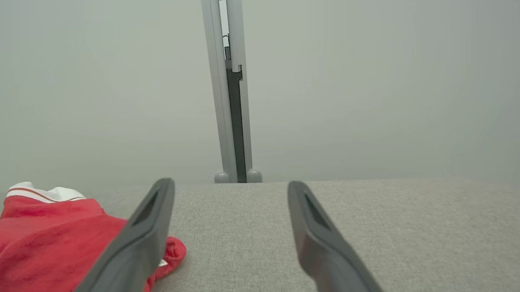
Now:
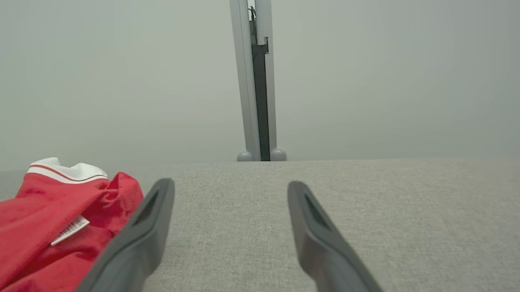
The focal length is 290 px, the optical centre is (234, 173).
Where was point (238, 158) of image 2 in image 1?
[215, 179]
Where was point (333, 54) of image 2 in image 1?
[302, 81]
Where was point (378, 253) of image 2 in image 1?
hidden
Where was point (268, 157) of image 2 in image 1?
[245, 177]
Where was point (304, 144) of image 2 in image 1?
[278, 165]
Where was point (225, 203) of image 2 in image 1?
[196, 225]
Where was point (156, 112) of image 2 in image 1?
[135, 134]
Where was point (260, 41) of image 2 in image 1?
[234, 68]
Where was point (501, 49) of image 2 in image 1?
[454, 77]
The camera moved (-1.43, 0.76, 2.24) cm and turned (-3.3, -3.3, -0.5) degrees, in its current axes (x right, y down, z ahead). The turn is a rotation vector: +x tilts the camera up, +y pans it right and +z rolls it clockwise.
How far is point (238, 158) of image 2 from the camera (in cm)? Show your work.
Same point in image 1: (215, 179)
Lens distortion: small
Corrected for the turn = (215, 179) rotated by (3.3, 3.3, 0.5) degrees = (232, 162)
Shift in x = 232 - 238 = -6 px, too small to triangulate
Estimated depth: about 72.3 cm
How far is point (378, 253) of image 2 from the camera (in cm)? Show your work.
Same point in image 1: hidden, so can't triangulate
Estimated depth: about 22.4 cm
